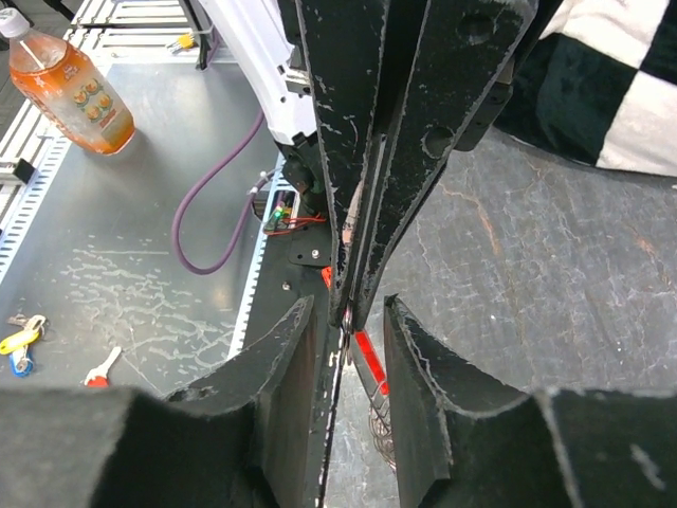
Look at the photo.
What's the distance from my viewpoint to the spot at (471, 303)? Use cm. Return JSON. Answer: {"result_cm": 51.3}
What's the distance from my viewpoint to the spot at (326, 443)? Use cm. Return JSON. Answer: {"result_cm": 46.9}
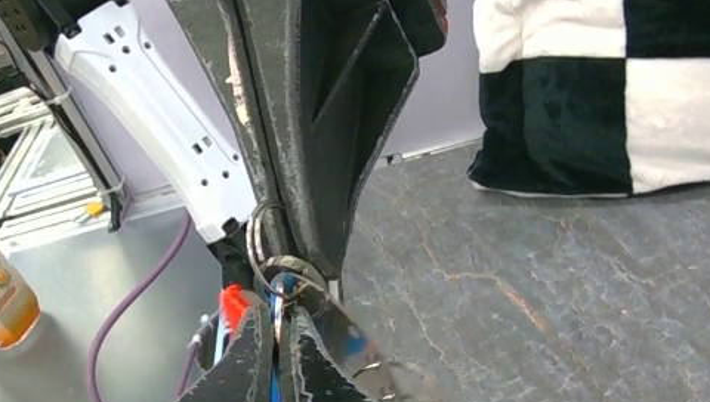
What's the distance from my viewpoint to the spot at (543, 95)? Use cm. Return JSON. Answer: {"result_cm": 62.8}
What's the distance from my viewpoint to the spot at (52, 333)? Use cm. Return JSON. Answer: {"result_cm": 68.9}
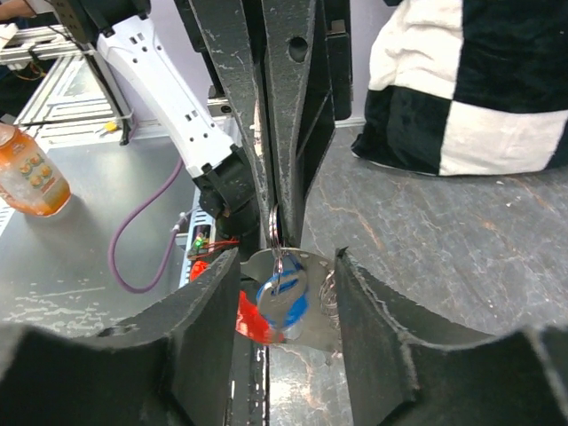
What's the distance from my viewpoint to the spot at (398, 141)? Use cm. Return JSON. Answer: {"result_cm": 62.9}
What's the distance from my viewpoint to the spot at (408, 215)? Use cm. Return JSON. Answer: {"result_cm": 59.6}
